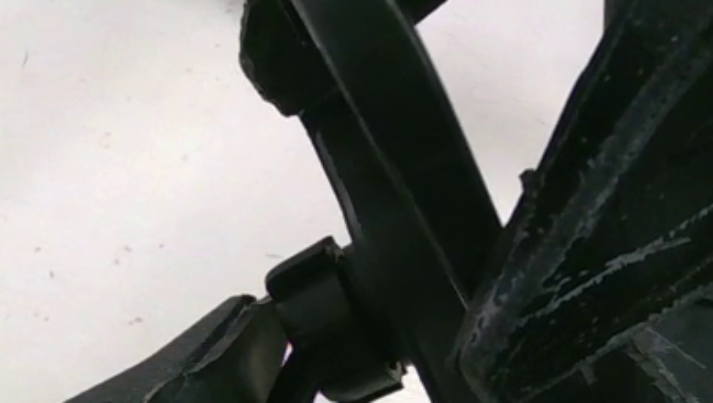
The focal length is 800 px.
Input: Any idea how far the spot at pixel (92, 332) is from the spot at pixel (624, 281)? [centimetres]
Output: 31.6 centimeters
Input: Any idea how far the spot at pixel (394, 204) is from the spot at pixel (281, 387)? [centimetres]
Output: 4.1 centimeters
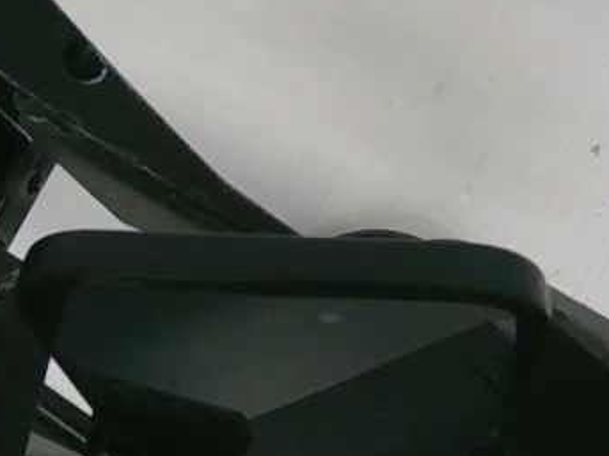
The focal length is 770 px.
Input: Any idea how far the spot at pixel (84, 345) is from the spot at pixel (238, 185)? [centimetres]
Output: 26.8 centimeters
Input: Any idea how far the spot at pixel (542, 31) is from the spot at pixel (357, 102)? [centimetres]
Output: 9.5 centimeters
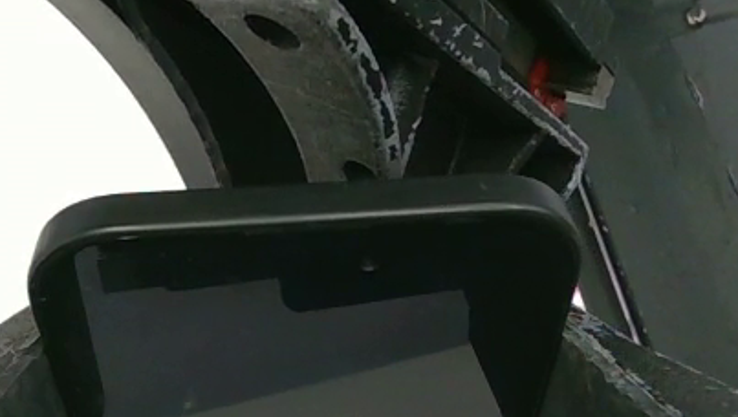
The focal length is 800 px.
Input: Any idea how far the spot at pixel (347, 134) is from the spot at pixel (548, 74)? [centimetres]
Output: 5.0 centimeters
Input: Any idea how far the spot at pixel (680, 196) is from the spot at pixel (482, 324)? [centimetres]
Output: 28.9 centimeters
